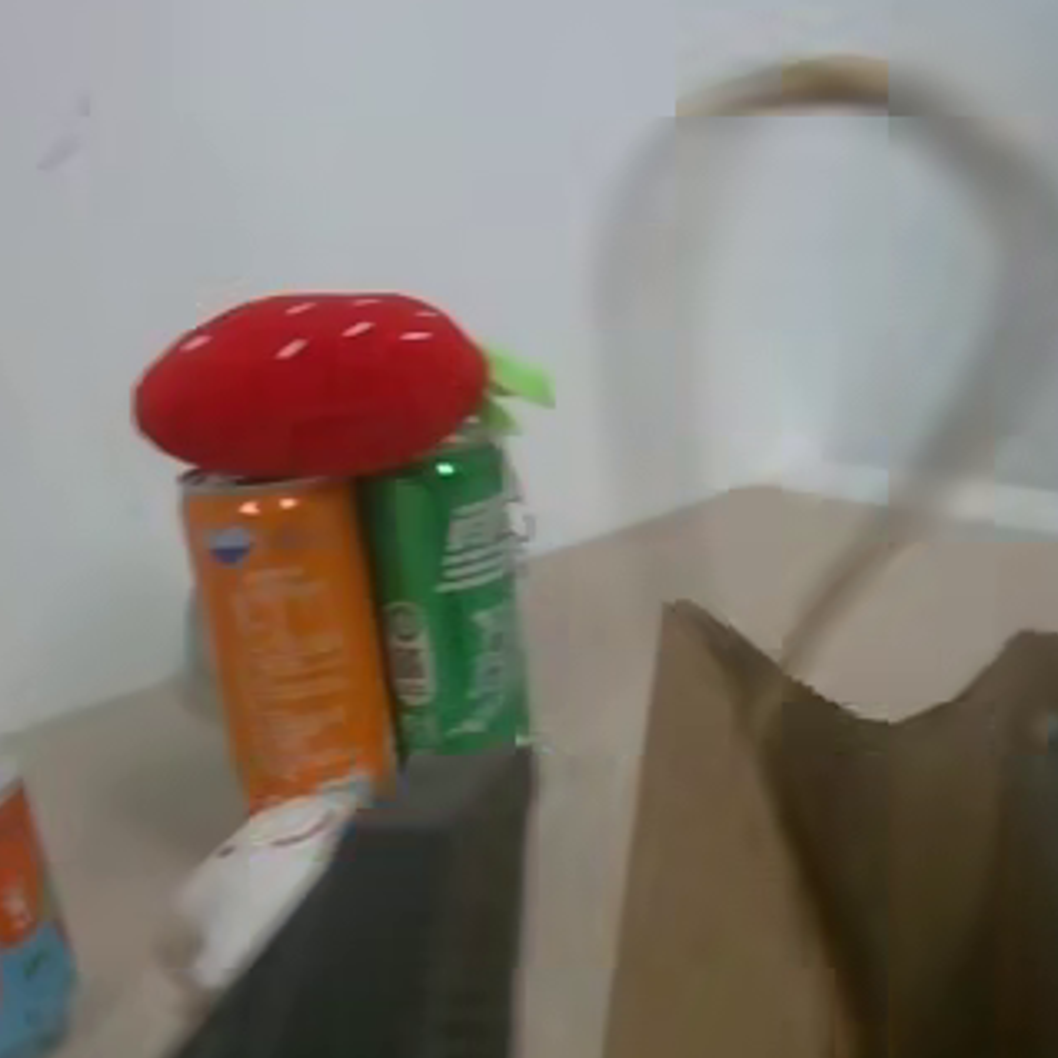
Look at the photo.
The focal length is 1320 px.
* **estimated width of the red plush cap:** 0.061 m
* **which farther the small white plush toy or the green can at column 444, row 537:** the green can
